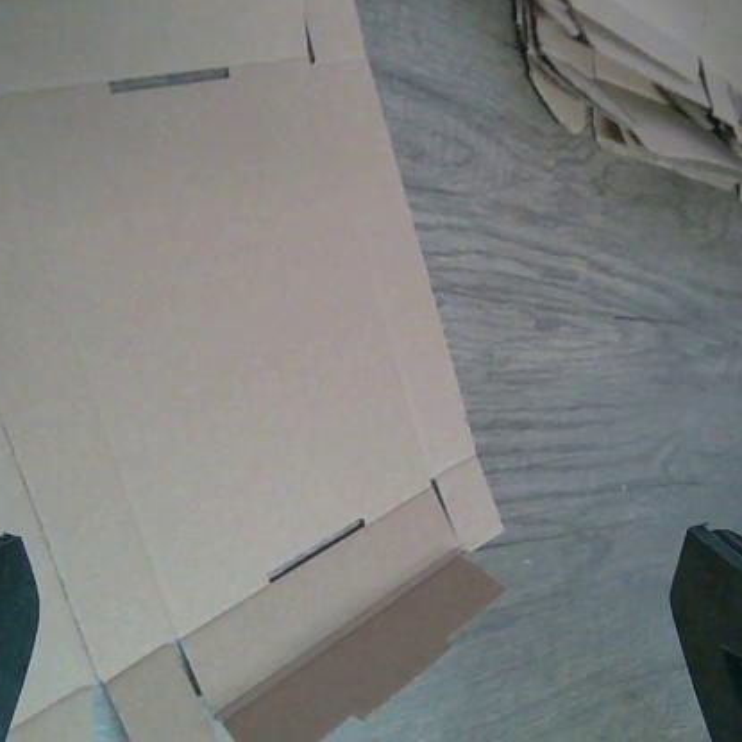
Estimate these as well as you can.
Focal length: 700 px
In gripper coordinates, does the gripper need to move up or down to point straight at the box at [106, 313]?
down
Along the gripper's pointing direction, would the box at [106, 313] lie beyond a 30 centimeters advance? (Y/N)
N
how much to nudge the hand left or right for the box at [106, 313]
left: 8.7 centimeters
